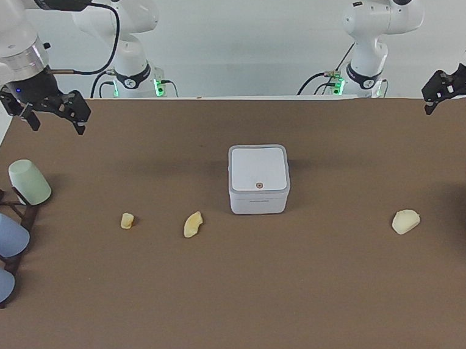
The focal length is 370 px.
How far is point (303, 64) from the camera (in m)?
1.933
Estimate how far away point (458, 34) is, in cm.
181.6
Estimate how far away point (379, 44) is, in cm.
120.8
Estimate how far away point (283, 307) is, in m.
0.854
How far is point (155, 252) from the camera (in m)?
0.924
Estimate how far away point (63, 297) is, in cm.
85.7
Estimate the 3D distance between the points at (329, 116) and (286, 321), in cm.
65.6
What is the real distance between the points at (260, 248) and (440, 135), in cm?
68.3
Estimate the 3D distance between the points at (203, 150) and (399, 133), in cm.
60.9
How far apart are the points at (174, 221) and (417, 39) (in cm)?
154.2
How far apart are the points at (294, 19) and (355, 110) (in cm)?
71.1
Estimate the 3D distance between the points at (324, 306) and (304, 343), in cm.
9.6
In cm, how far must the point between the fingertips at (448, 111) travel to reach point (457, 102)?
5.5
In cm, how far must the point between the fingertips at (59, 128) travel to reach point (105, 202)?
30.4
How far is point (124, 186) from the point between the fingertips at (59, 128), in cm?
31.5
